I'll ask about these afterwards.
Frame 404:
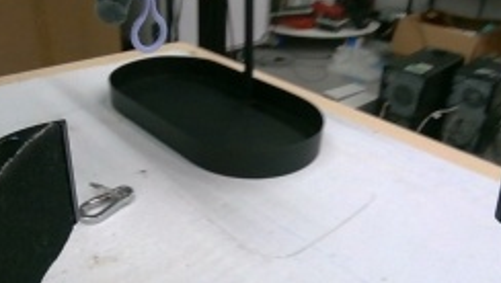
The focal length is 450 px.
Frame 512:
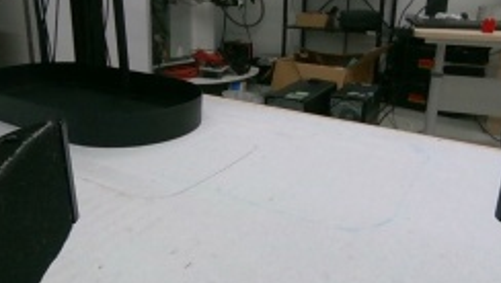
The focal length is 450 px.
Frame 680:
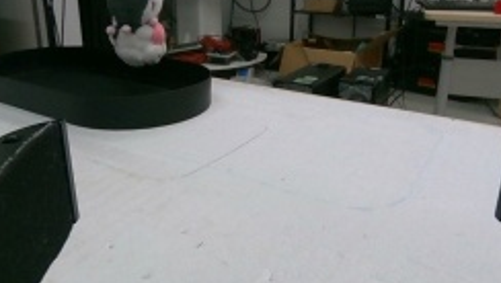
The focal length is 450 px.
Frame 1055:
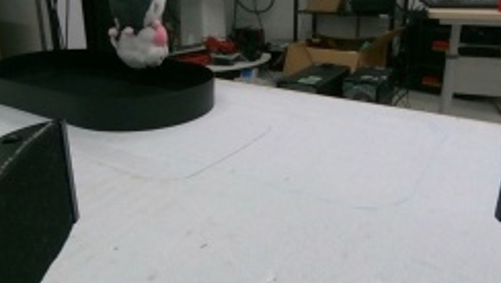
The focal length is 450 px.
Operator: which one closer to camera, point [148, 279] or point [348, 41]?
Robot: point [148, 279]
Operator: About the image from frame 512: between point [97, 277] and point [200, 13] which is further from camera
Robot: point [200, 13]
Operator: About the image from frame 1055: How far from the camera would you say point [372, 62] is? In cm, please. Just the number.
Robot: 267.5
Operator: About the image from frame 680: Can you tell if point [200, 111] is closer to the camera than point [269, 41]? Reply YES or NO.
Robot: YES
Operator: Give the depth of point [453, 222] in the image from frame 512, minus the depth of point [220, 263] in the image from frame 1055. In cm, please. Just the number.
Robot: 6.2
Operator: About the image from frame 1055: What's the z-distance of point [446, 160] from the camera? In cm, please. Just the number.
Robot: 32.5
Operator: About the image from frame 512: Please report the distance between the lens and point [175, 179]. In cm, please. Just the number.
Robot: 32.8
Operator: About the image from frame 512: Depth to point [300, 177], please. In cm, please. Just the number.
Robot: 33.8
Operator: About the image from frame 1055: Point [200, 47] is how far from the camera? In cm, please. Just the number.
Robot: 302.3
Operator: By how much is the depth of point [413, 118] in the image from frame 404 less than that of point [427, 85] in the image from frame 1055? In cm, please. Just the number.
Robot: 111.5
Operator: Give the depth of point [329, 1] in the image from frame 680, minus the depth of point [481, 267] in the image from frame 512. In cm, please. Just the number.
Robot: 278.4
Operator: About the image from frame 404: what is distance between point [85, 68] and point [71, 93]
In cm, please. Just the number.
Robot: 9.5
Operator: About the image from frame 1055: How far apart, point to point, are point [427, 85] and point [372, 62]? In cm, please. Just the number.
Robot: 38.5
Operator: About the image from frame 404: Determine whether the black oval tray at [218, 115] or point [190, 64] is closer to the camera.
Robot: black oval tray at [218, 115]
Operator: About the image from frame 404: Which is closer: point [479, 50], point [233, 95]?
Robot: point [233, 95]
